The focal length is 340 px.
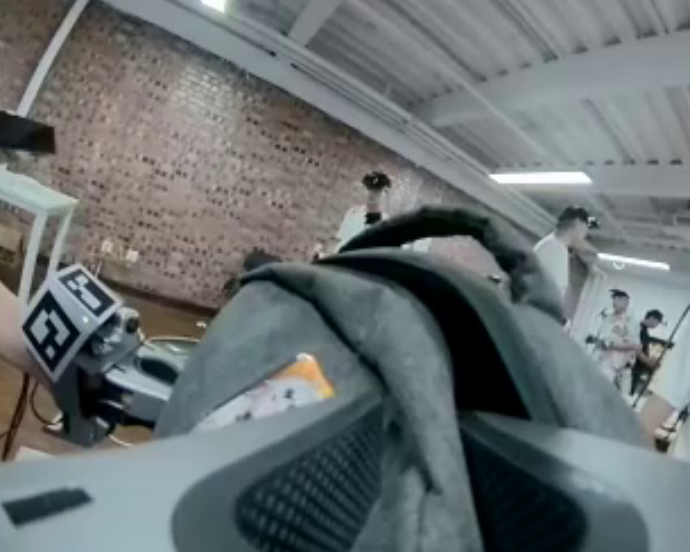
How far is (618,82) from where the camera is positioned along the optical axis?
57.80 inches

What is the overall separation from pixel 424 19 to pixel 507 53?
72.1 cm

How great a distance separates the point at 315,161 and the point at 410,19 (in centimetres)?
179.9

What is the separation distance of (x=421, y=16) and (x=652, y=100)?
1.94 meters

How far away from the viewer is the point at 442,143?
3.49 metres

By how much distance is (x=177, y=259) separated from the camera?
335.6 centimetres

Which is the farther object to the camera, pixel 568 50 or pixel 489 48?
pixel 489 48

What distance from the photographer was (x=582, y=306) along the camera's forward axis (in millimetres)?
4138

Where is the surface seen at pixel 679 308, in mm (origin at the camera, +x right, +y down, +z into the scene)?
(4363, 586, 3242)

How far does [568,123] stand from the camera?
258.3 centimetres

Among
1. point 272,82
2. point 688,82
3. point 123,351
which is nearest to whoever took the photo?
point 123,351

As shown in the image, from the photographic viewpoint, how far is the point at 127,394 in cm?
29.4

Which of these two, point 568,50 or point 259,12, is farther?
point 259,12

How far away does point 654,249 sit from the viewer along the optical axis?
11.668 ft

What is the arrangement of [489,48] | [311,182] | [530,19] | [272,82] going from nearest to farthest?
[530,19] → [489,48] → [272,82] → [311,182]

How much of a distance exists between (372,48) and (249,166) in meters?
1.69

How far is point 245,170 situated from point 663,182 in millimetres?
4233

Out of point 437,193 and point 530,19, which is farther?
point 437,193

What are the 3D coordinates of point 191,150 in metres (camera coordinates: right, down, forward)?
(-1.520, -1.164, 3.151)

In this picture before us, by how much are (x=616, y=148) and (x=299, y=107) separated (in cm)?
333.1

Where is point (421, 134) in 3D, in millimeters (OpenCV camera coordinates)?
(847, -1625, 3650)

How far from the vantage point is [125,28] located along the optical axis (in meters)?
2.59

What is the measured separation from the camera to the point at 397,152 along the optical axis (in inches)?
156.84
